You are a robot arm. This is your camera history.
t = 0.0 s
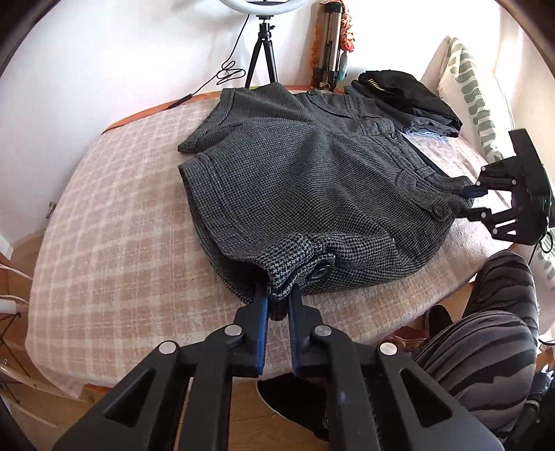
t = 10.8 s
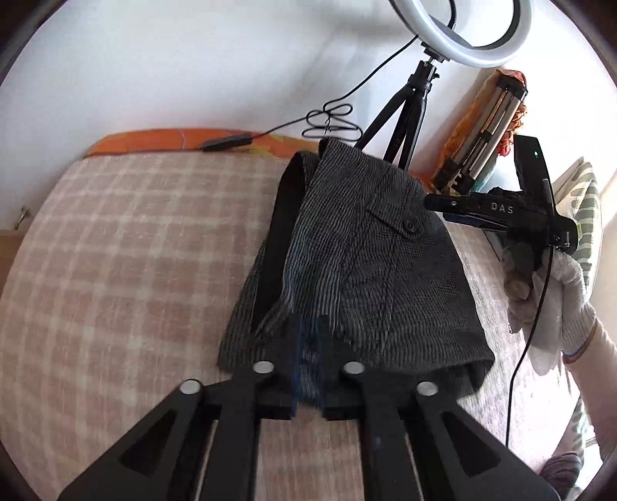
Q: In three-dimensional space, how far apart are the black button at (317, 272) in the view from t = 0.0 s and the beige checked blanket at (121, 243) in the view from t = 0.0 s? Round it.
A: 22 centimetres
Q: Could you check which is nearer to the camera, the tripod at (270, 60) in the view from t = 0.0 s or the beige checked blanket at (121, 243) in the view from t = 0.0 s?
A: the beige checked blanket
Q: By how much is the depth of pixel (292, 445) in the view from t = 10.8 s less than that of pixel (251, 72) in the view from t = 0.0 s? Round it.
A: 30 centimetres
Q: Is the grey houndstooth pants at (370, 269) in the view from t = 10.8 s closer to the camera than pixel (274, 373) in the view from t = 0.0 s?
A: no
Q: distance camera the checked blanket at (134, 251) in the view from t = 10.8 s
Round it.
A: 17 centimetres
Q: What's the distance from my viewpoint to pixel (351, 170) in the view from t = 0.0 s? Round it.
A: 25 centimetres
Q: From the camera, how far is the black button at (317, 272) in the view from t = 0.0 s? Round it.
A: 14 centimetres
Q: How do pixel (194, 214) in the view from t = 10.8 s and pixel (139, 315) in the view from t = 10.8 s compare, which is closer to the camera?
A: pixel (139, 315) in the view from t = 10.8 s
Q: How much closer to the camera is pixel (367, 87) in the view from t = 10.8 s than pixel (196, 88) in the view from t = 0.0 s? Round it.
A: 19 centimetres
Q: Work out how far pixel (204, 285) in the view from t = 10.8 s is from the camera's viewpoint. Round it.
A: 17 centimetres
